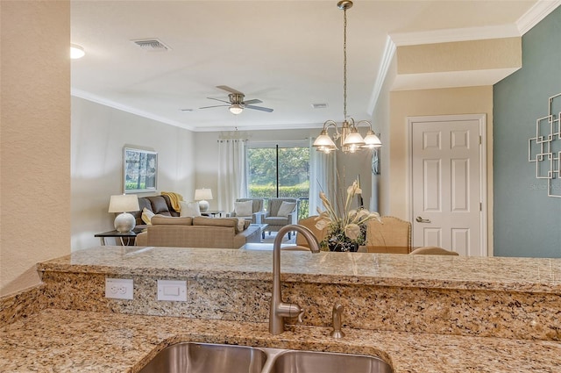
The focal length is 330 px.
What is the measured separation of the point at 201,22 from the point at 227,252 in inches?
86.2

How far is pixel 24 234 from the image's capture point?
3.78 ft

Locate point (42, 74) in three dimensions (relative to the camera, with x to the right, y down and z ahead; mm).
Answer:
(-855, -403, 1199)

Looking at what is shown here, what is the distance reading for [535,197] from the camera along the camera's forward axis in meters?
2.66

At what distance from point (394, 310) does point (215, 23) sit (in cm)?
267

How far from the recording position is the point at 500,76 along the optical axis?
10.2 ft

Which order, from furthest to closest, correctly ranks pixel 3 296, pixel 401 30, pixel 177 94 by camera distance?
pixel 177 94, pixel 401 30, pixel 3 296

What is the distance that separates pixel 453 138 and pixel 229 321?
330 centimetres

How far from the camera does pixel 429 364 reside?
0.85 m

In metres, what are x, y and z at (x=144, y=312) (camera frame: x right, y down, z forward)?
(-0.49, 0.45, 1.19)

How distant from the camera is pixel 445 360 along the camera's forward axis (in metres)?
0.87

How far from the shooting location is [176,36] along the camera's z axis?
3.08m

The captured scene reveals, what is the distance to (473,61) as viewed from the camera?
298 centimetres

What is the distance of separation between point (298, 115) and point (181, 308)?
6035 millimetres

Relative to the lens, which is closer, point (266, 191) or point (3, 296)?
point (3, 296)

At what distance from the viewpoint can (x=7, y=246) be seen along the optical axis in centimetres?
109

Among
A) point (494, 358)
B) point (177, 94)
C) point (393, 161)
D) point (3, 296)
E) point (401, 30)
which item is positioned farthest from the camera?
point (177, 94)

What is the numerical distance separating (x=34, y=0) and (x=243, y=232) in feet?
10.7

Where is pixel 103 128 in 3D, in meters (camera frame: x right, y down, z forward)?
(-2.89, -0.95, 5.46)

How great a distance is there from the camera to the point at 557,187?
2.36 m

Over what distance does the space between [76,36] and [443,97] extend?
12.0 feet

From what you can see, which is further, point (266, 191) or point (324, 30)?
point (266, 191)

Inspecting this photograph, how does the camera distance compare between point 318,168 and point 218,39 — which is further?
point 318,168
